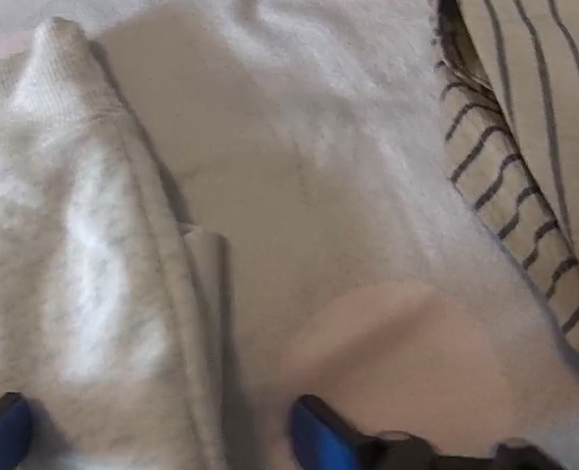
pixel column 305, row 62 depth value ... 19.3 cm.
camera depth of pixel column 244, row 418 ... 14.8 cm.
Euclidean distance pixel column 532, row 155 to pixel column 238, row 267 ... 8.9 cm.
